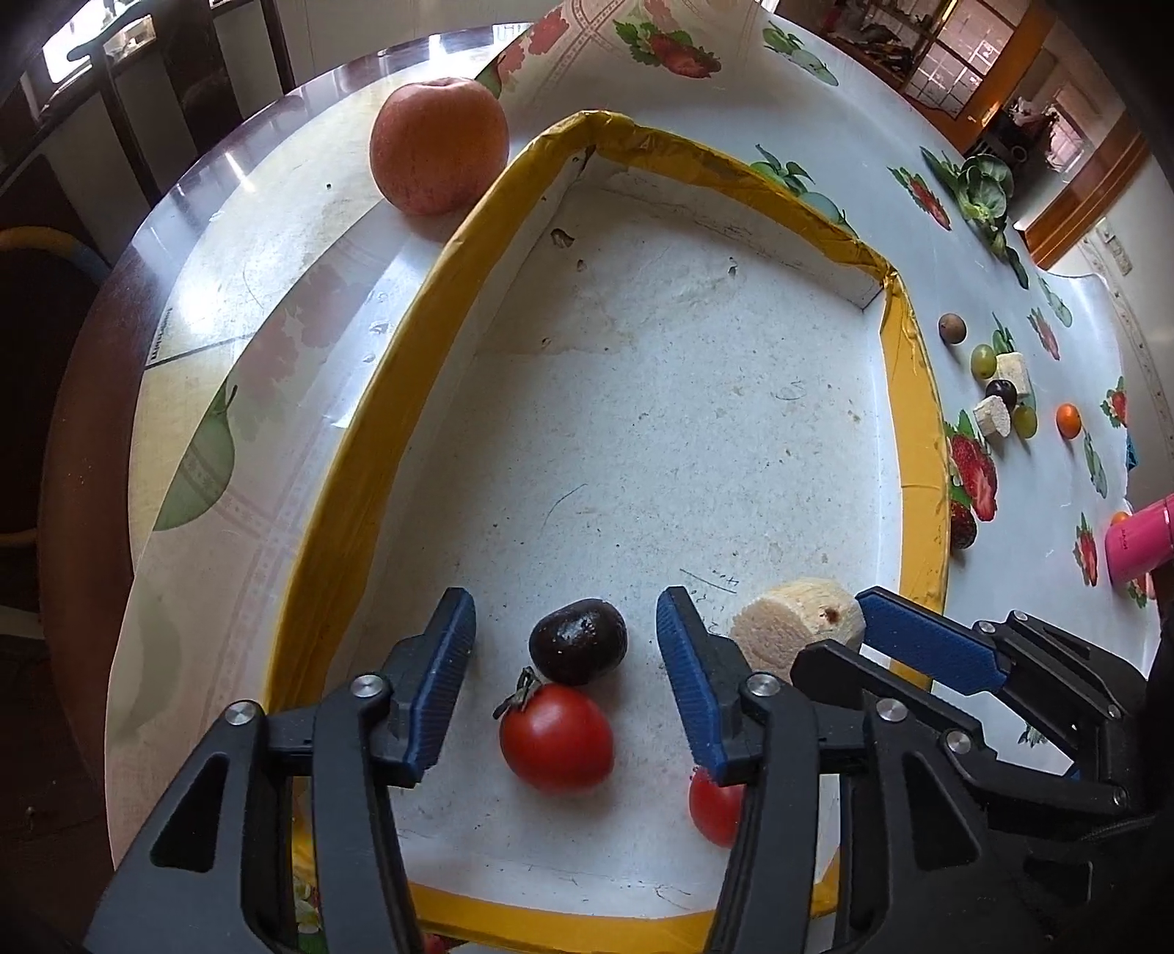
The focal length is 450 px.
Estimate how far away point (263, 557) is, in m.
0.122
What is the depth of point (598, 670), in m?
0.115
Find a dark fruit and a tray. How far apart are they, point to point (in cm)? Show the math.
Dark fruit: pixel (578, 640), depth ≈ 11.3 cm
Tray: pixel (352, 456), depth ≈ 9.6 cm
Offset in the image plane ≈ 7.0 cm
Depth offset = 11.3 - 9.6 = 1.7 cm
Total distance = √(offset in the image plane² + depth offset²) = √(7.0² + 1.7²) = 7.2 cm
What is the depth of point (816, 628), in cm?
10.2
